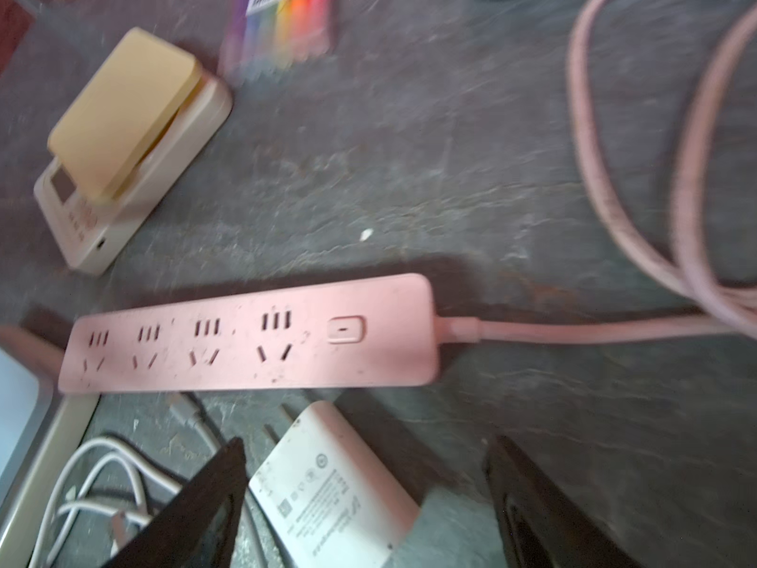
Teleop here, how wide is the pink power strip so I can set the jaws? ~4.4 cm
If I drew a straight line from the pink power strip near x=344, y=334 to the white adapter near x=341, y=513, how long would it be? ~6.5 cm
